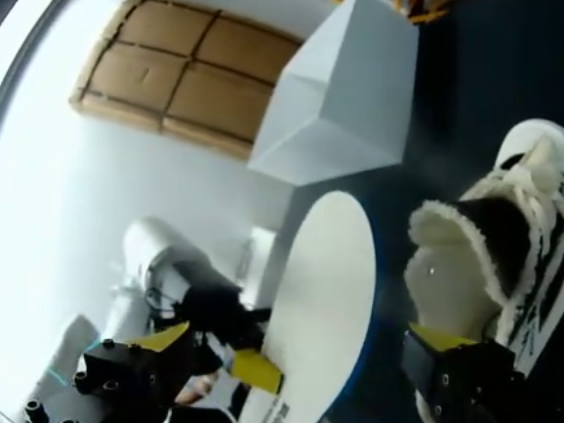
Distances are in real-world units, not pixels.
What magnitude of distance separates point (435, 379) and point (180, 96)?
1.509 meters

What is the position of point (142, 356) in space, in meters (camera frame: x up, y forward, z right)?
(-0.043, 0.071, -0.044)

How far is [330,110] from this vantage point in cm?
32.7

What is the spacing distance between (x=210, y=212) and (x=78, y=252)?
0.783 m

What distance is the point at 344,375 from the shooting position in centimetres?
12.2

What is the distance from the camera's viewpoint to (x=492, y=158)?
226 mm

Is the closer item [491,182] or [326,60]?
[491,182]

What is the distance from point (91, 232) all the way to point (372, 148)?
1.450 metres

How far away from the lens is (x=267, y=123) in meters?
0.674

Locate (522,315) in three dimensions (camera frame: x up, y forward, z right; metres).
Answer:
(-0.052, 0.100, 0.125)

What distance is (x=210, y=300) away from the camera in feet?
0.808

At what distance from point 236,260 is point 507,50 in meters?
1.473

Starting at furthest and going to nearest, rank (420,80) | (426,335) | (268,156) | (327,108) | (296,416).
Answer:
(268,156) → (420,80) → (327,108) → (296,416) → (426,335)

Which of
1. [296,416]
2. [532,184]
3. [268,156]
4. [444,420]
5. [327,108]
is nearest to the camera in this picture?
[444,420]

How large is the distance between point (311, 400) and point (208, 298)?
14.2cm

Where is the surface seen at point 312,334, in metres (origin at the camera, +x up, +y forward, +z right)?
(-0.072, 0.155, 0.017)

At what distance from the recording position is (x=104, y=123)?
1272 mm

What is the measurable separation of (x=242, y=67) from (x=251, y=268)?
1.062m

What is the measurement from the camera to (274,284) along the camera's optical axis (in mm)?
666

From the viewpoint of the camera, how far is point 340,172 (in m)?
0.507

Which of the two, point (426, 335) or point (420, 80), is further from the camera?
point (420, 80)

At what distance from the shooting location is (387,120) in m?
0.358

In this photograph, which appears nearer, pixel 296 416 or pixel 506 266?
pixel 506 266
